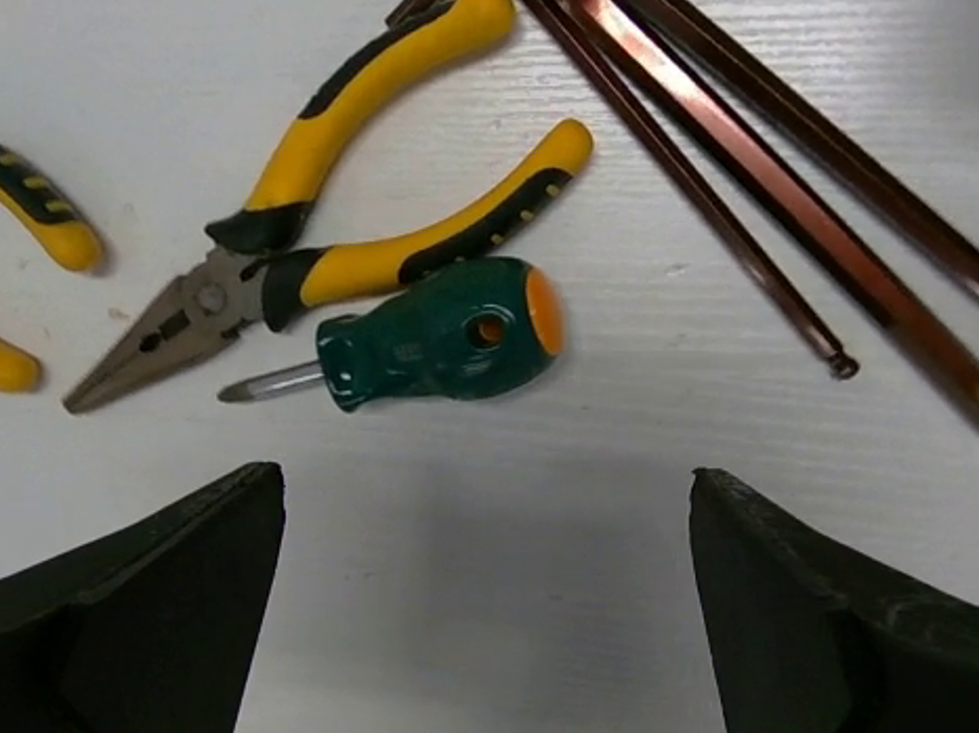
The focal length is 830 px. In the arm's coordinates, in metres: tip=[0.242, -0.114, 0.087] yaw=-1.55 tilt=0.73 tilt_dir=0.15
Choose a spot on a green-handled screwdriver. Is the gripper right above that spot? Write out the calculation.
Green-handled screwdriver: at (477, 326)
Spot straight below the gripper: (525, 408)
Offset right in the picture ≈ -0.008 m
Offset up in the picture ≈ 0.024 m
Picture right, in the arm's axes = (cos(yaw), sin(yaw)) = (cos(-1.55), sin(-1.55)) = (0.021, -1.000)
Picture up, in the arm's axes = (-sin(yaw), cos(yaw)) = (1.000, 0.021)
Move = offset right × picture right + offset up × picture up = -0.008 × (0.021, -1.000) + 0.024 × (1.000, 0.021) = (0.024, 0.009) m
Goal = tip + move = (0.242, -0.114) + (0.024, 0.009) = (0.266, -0.105) m
Length of the move = √(0.024² + 0.009²) = 0.026 m
Lined up (within 0.02 m)? 0.026 ≥ 0.02, so no
